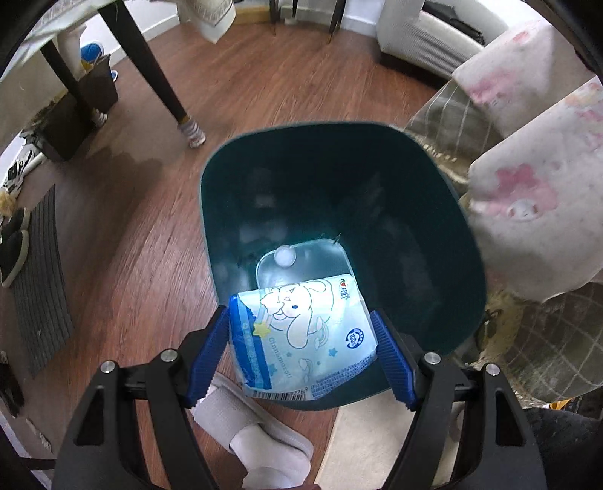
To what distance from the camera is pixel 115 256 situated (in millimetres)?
403

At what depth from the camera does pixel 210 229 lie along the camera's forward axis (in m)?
0.161

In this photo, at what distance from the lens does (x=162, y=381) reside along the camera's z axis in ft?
0.183

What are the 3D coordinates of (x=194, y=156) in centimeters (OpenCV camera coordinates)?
(-26.2, -23.2, 50.1)

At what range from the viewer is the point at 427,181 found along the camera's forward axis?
8.21 inches

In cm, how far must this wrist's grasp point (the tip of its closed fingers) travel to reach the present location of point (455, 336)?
14.0

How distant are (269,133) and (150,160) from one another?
1.634 feet

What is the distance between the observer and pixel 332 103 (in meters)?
0.612

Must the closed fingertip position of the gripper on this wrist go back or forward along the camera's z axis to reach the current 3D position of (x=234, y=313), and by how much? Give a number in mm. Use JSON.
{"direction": "back", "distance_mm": 22}

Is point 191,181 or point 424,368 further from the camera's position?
point 191,181

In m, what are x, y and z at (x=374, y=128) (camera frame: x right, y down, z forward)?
(0.076, -0.123, 0.203)

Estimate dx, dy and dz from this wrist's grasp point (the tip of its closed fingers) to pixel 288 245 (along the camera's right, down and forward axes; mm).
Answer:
(-22, -43, 307)

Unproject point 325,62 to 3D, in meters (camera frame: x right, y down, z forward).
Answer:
(0.104, -0.773, 0.716)

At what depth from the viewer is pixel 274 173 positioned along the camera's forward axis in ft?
0.787

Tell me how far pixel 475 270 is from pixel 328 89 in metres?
0.728

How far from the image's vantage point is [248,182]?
233 mm

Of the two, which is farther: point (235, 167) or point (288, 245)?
point (288, 245)

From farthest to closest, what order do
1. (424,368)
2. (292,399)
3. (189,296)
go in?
(189,296)
(292,399)
(424,368)

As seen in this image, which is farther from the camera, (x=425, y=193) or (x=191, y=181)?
(x=191, y=181)

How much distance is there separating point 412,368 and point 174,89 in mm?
962

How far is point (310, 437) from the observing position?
333mm

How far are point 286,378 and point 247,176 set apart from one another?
0.192 m

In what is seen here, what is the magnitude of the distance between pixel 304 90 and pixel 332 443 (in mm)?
939

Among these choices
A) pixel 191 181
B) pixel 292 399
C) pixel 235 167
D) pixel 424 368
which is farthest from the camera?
pixel 191 181

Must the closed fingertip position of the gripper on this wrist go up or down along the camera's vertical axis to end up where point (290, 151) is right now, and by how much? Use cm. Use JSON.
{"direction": "up", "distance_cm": 13.2}

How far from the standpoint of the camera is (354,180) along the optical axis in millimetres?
287

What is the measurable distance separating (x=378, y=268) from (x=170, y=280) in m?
0.388
